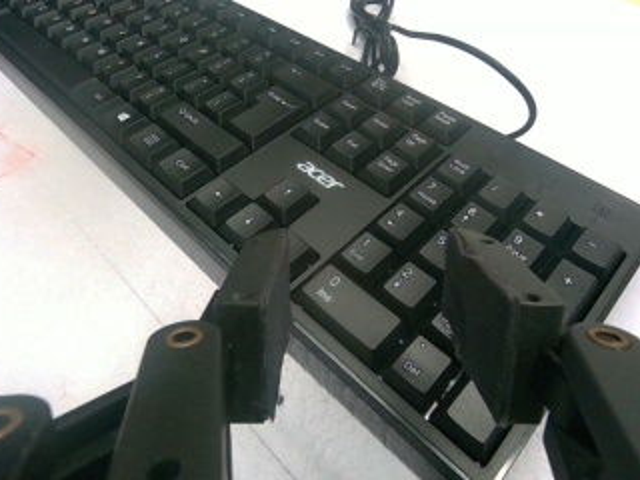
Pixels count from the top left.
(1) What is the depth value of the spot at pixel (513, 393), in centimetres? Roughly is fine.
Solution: 7 cm
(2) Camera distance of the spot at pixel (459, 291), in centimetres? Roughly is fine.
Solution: 9 cm
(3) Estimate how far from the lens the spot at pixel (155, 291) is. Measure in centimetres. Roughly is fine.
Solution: 17 cm
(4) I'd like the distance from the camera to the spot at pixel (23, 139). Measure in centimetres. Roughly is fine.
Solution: 22 cm
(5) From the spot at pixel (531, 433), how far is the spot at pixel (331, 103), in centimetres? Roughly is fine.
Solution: 16 cm
